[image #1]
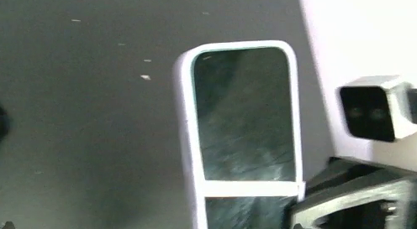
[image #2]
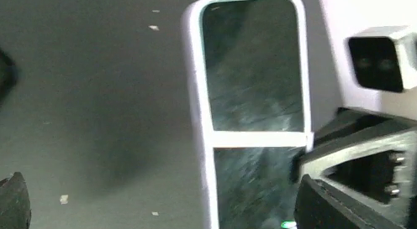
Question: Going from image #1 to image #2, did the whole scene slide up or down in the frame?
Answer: up

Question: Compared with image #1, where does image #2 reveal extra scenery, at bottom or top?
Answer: bottom

